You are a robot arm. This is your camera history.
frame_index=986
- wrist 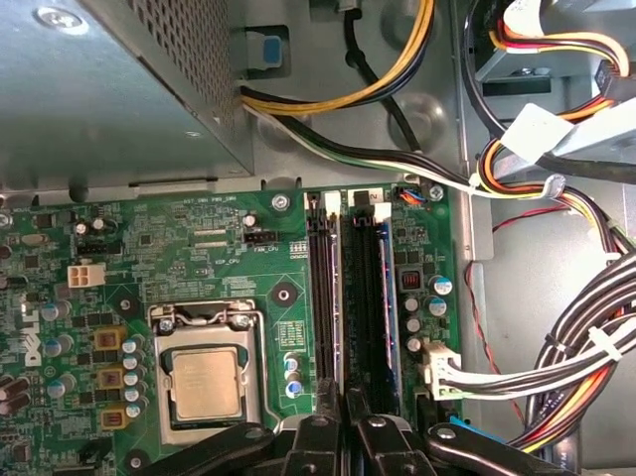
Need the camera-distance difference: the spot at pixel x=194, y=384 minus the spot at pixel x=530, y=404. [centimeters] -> 3.6 cm.
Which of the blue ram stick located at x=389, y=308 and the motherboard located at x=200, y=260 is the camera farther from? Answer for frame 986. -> The motherboard.
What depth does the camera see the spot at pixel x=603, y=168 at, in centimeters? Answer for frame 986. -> 11.9 cm.
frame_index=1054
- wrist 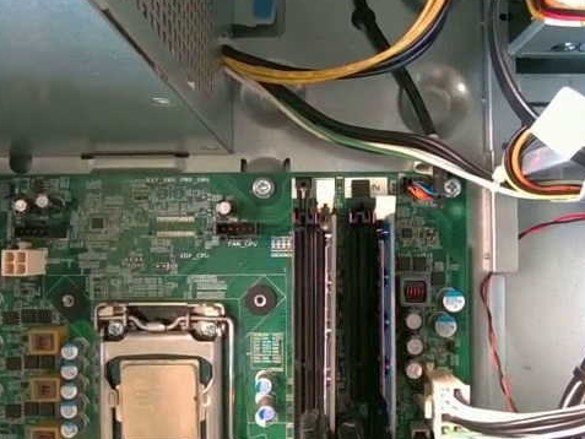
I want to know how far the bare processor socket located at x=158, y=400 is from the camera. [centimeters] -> 18.2 cm.
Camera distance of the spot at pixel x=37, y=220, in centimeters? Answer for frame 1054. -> 19.2 cm.
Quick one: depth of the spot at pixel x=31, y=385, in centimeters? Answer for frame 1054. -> 18.6 cm.
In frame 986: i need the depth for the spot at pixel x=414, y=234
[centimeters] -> 18.5 cm.
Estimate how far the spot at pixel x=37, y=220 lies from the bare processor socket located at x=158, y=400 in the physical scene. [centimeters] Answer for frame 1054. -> 8.5 cm.
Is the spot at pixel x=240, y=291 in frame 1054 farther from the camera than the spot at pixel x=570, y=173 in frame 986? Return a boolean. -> True
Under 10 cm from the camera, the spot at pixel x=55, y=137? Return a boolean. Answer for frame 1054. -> False
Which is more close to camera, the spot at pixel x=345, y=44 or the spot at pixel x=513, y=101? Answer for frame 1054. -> The spot at pixel x=513, y=101.
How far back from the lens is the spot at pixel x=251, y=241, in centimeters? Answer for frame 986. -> 17.7 cm.
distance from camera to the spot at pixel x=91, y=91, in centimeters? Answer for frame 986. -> 8.3 cm.
